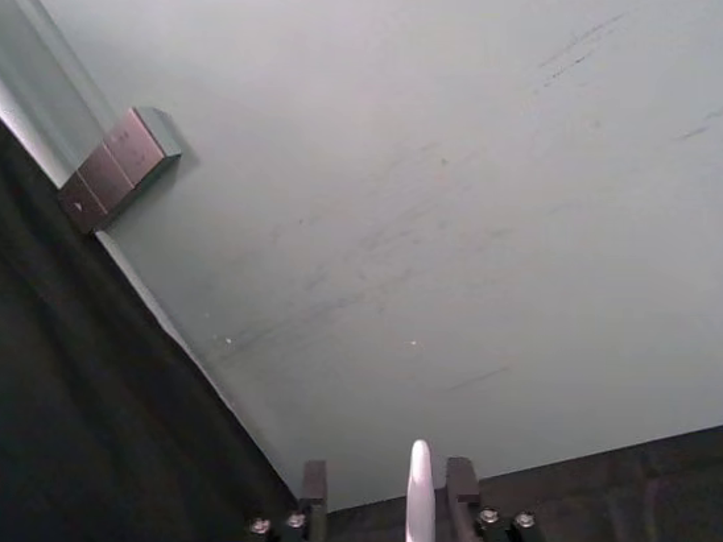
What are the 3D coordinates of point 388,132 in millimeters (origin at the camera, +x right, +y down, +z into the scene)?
(35, -182, 690)

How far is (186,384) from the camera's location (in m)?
0.942

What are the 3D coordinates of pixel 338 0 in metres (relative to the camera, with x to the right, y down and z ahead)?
(-0.029, -0.336, 0.652)

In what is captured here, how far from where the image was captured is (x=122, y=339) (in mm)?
921

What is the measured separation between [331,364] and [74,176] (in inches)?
21.32

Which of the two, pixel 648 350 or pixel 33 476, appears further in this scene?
pixel 33 476

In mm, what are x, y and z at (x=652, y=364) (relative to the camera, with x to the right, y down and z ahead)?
(379, 122, 676)

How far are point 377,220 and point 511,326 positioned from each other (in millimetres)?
238

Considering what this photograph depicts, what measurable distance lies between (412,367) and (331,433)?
0.223 metres

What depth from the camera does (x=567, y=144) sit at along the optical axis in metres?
0.620

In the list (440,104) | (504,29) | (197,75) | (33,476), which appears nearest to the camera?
(504,29)

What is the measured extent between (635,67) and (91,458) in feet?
3.209

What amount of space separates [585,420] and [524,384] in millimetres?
97

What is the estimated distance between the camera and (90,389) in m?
0.887

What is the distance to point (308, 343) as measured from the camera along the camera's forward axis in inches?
34.17

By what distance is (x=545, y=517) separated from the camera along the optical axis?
14.87 inches

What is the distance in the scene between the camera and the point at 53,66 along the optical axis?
845mm

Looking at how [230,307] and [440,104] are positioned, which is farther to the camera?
[230,307]

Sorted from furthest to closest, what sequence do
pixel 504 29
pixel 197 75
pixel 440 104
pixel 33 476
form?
1. pixel 33 476
2. pixel 197 75
3. pixel 440 104
4. pixel 504 29

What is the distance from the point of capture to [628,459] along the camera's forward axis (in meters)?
0.381

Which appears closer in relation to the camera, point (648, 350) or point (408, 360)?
point (648, 350)

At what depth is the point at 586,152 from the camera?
616 millimetres

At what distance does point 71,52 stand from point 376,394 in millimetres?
736
